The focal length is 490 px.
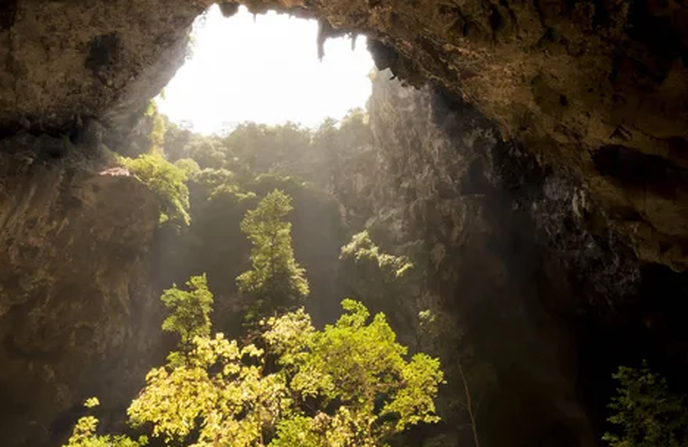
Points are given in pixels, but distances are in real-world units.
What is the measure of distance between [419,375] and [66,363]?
60.7ft

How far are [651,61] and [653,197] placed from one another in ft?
12.4

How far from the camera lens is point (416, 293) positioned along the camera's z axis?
1072 inches

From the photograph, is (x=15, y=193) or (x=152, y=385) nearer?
(x=152, y=385)

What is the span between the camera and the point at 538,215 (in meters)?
21.7

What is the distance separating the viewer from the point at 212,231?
3596 cm

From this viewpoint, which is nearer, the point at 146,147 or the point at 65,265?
the point at 65,265

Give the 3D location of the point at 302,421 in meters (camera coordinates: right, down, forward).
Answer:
(-1.05, 4.92, 12.30)

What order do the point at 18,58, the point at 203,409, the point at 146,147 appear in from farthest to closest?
the point at 146,147 > the point at 18,58 > the point at 203,409

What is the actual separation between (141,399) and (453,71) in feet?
38.5

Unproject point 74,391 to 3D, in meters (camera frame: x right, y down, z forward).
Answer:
(-12.86, 8.02, 23.14)

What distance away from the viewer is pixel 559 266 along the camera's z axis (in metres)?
20.6

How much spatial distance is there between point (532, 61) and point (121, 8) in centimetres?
1558

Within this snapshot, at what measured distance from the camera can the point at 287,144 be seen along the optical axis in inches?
1784

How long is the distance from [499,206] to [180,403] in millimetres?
19203

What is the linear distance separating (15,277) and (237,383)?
1528cm

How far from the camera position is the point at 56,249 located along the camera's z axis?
22.0m

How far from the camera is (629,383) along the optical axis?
15.1 meters

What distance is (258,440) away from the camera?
11.0 m

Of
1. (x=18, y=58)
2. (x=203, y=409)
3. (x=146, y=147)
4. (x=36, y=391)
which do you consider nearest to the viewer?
(x=203, y=409)

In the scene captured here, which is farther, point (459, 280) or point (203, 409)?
point (459, 280)

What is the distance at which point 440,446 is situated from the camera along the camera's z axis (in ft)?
72.6

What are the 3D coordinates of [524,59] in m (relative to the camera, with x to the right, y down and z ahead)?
(4.33, -3.96, 11.96)
